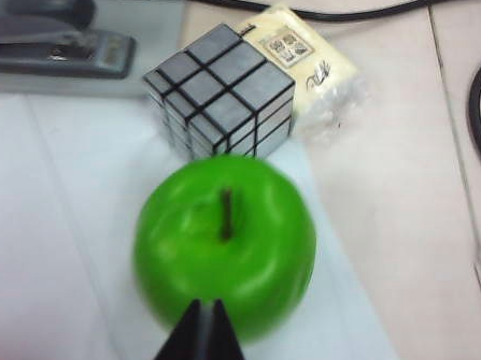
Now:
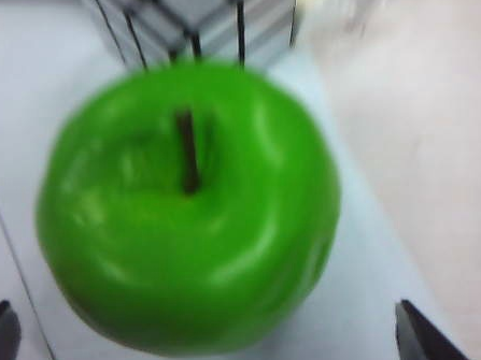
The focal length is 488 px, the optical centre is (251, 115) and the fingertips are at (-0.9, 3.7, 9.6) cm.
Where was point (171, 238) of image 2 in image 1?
[214, 266]
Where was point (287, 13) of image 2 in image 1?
[286, 117]
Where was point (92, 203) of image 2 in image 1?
[168, 245]
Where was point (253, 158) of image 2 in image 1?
[264, 219]
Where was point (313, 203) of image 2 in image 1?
[299, 246]
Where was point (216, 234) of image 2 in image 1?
[241, 264]
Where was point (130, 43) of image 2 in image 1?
[182, 137]
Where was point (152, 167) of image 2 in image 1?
[203, 223]
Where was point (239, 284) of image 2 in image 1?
[253, 294]
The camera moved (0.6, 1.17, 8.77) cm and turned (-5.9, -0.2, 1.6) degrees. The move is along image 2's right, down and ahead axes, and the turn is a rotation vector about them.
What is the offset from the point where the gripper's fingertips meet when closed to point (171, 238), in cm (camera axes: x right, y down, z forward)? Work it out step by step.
Match in image 1: (214, 266)
Lens distortion: small
Corrected for the turn = (214, 266) rotated by (5.9, 0.2, -1.6) degrees = (220, 213)
Disparity in x = 220 - 171 = 49 px
Pixels from centre = 220 - 251 = -31 px
Depth = (focal length * move right - pixels from centre * move ahead) / disparity = (488 * 0.6 - (-31) * 8.77) / 49 = (292.8 - (-271.87)) / 49 = 564.67 / 49 = 11.5 cm
Right of the camera = (x - centre x) * depth / focal length = (171 - 251) * 11.5 / 488 = -1.9 cm
Down from the camera = (y - centre y) * depth / focal length = (238 - 115) * 11.5 / 488 = 2.9 cm
Offset = (right, down, depth) - fingertips = (-1.9, 2.9, 11.5) - (-0.9, 3.7, 9.6) = (-1.0, -0.8, 1.9) cm
If I closed now, would that point be between the fingertips? no
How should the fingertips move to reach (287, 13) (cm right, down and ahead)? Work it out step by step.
Match in image 1: (286, 117)
Lens distortion: small
Corrected for the turn = (286, 117) rotated by (5.9, 0.2, -1.6) degrees = (287, 66)
Disparity in y = 66 - 13 = 53 px
Pixels from centre = 66 - 115 = -49 px
Depth = (focal length * move down - pixels from centre * move ahead) / disparity = (488 * 1.17 - (-49) * 8.77) / 53 = (570.96 - (-429.73)) / 53 = 1000.69 / 53 = 18.9 cm
Right of the camera = (x - centre x) * depth / focal length = (287 - 251) * 18.9 / 488 = 1.4 cm
Down from the camera = (y - centre y) * depth / focal length = (13 - 115) * 18.9 / 488 = -4.0 cm
Offset = (right, down, depth) - fingertips = (1.4, -4.0, 18.9) - (-0.9, 3.7, 9.6) = (2.3, -7.7, 9.3) cm
If I closed now, would that point be between the fingertips? no
